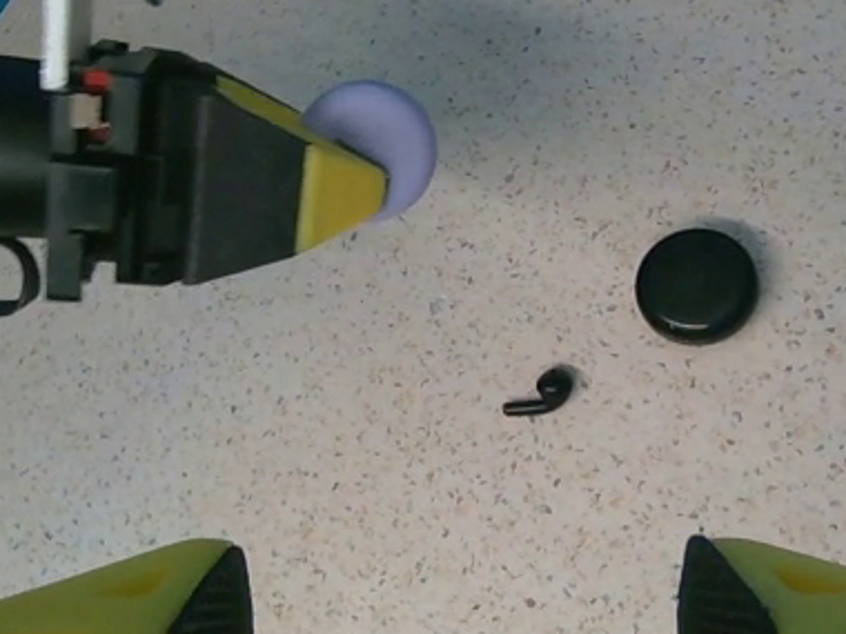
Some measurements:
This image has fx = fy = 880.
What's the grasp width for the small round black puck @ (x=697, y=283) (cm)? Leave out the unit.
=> 4.7
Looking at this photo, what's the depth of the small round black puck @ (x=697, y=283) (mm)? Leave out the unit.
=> 348
